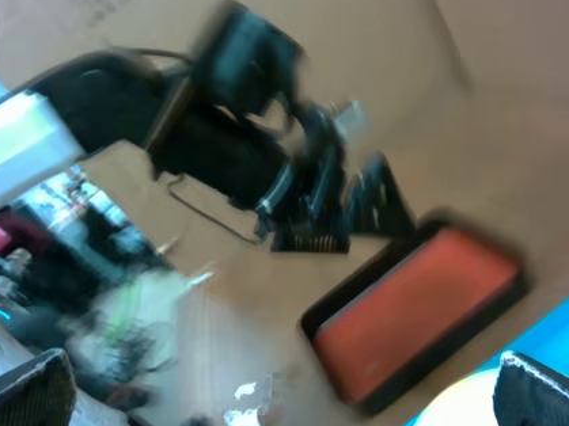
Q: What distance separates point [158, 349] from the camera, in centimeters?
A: 251.7
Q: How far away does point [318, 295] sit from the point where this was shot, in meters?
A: 0.707
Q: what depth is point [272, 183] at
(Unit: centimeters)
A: 33.2
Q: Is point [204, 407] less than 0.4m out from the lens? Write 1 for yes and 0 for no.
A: 0
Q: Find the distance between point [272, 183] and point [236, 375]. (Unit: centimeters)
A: 44.1
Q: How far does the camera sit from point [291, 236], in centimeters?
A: 40.3
